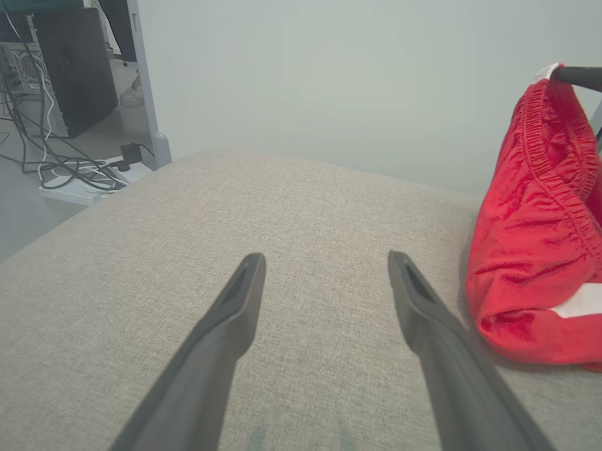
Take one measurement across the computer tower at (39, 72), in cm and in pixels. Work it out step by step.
Actual size ≈ 43.2 cm
Endpoints: (3, 81), (107, 57)
Size in the image = √((107 − 3)² + (81 − 57)²) = 107 px
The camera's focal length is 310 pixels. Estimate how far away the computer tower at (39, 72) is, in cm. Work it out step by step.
Distance from the camera = focal length × actual size / size in the image = 310 × 43.2 / 107 = 125.2 cm
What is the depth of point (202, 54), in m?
0.70
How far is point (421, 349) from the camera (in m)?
0.08
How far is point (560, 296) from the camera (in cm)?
21.4
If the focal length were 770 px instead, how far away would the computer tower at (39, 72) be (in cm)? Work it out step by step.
Distance from the camera = focal length × actual size / size in the image = 770 × 43.2 / 107 = 310.9 cm
